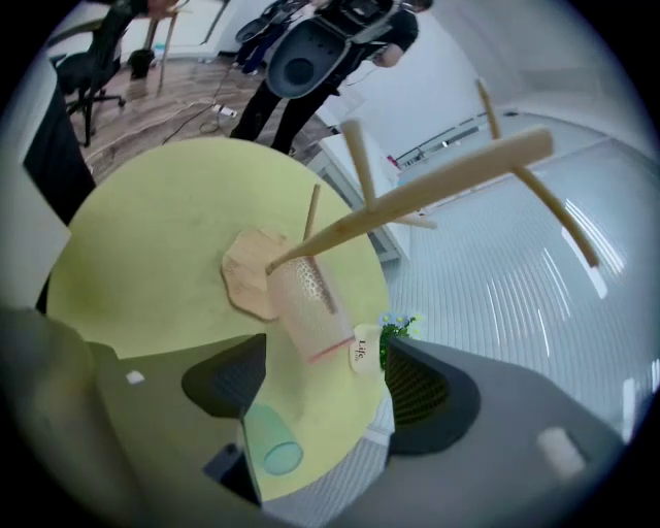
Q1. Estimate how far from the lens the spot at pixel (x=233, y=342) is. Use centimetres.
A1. approx. 6.3 centimetres

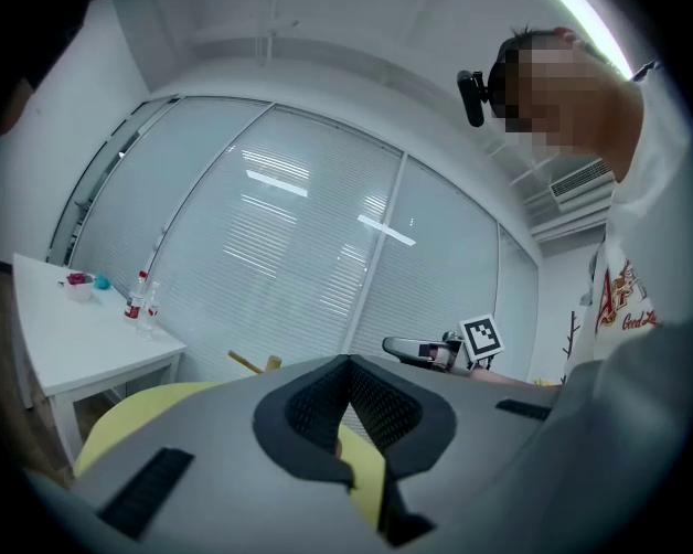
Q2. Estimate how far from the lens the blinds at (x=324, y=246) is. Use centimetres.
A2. approx. 80.8 centimetres

